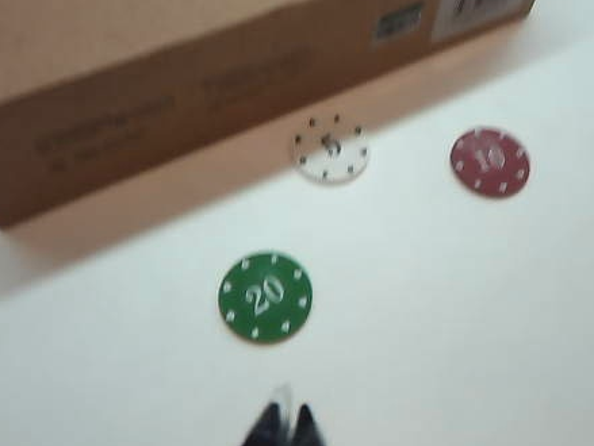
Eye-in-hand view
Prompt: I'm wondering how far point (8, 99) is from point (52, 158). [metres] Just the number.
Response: 0.037

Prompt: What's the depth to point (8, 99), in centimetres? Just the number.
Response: 21.8

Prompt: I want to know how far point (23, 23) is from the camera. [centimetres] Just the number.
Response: 23.3

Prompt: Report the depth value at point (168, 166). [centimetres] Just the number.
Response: 28.6

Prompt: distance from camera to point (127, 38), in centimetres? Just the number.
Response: 23.1

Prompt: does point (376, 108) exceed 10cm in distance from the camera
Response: Yes

